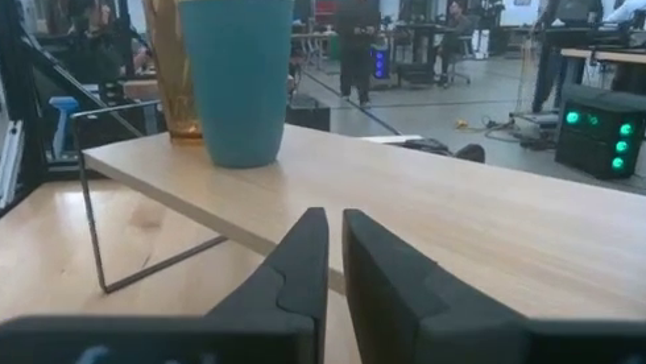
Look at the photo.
- the surface at <189, 210> z distance from camera: 26.0 cm
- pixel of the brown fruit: No brown fruit visible
